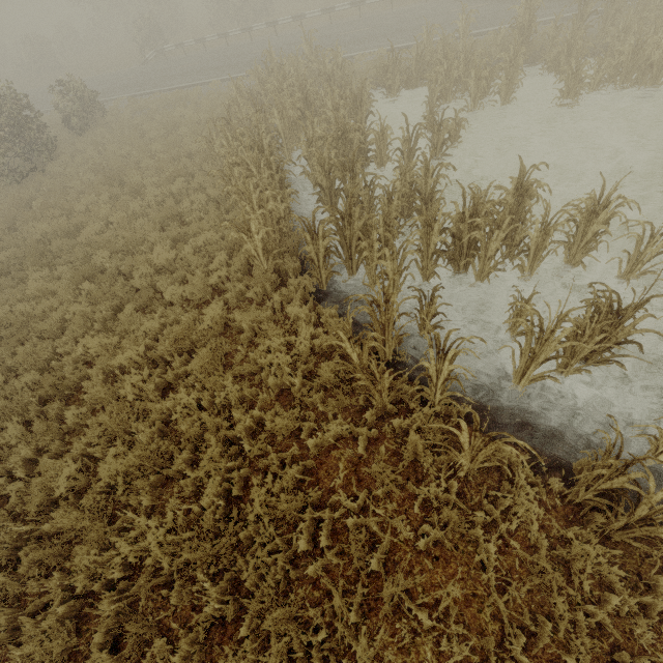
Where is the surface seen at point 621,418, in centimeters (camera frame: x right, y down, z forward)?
(404, 121, 462)

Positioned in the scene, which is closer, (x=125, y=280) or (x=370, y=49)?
(x=125, y=280)

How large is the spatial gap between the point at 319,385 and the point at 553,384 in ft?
12.1

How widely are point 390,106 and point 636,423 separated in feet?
45.4

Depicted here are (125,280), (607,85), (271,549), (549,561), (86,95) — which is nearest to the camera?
(549,561)

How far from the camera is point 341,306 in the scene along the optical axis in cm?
682

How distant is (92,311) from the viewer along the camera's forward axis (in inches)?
314

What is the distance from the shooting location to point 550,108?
11.0 m

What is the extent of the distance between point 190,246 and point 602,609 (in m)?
9.64

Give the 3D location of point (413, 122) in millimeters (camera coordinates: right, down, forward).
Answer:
(3047, -7724, 12266)

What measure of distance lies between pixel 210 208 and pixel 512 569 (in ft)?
34.4

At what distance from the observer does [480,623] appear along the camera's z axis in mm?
3551

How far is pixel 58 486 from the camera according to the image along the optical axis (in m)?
5.34

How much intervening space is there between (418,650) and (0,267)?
14.0 metres

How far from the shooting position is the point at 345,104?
10.2 meters

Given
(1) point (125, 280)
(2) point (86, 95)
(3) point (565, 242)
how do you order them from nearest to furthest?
1. (3) point (565, 242)
2. (1) point (125, 280)
3. (2) point (86, 95)

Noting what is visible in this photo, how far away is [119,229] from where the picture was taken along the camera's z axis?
996 centimetres

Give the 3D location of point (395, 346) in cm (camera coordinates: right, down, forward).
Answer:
(114, 27, 591)

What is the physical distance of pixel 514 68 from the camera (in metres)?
10.6

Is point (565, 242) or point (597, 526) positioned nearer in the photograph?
point (597, 526)

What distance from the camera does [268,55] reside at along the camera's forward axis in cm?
1432

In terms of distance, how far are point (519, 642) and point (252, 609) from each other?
2855 mm

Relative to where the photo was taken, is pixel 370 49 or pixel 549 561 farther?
pixel 370 49
